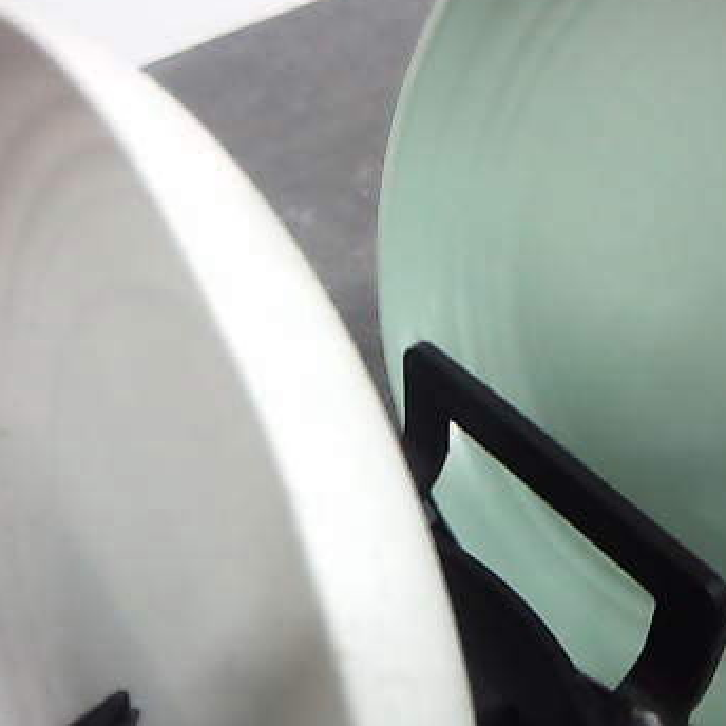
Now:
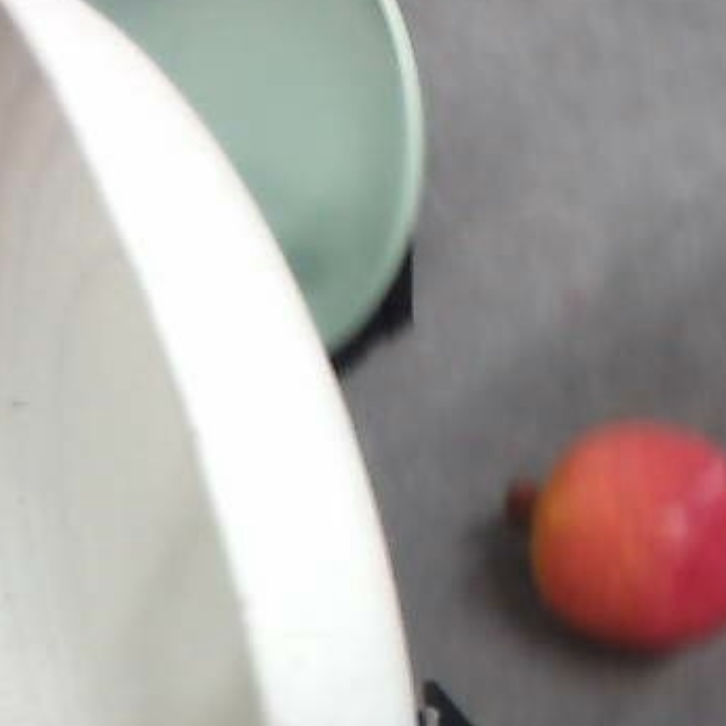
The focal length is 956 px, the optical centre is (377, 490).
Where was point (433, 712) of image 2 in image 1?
on the gripper
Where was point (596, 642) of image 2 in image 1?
out of view
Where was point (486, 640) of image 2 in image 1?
out of view
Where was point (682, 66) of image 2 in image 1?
out of view
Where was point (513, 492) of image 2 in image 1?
out of view
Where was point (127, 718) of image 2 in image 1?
out of view
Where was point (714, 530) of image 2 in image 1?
out of view
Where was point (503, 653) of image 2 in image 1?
out of view
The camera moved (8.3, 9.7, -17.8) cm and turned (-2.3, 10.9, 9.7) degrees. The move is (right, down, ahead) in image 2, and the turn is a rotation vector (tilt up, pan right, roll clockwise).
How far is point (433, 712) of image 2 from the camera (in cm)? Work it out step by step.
Match in image 1: it moves with the camera, so can't triangulate
Depth by eye ≈ 12.0 cm
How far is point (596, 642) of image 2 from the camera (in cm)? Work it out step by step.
Match in image 1: out of view, so can't triangulate
Depth by eye ≈ 35.8 cm
